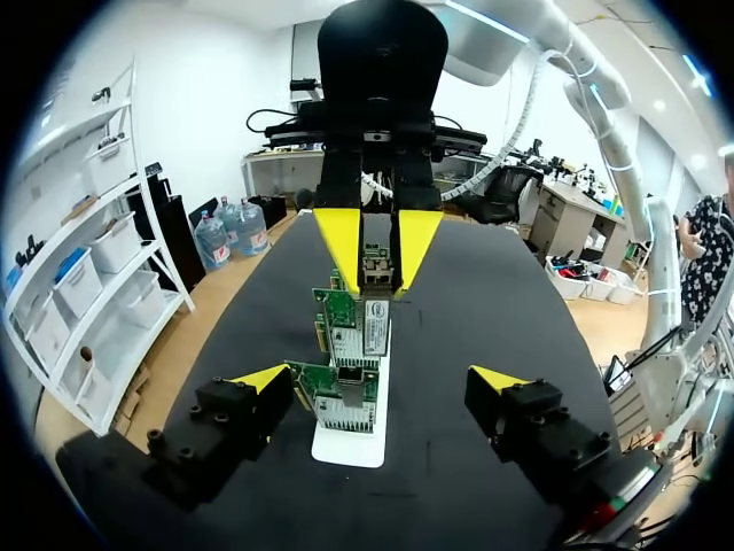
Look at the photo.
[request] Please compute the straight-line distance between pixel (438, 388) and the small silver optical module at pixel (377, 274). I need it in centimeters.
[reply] ~24.8 centimeters
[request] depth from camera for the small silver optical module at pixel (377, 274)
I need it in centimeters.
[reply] ~10.4 centimeters
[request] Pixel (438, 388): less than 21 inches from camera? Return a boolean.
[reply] True
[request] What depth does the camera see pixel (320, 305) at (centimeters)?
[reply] ~21.4 centimeters
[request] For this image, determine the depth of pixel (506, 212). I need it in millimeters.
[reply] ~1755 millimeters
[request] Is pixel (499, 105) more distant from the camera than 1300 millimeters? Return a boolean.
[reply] True
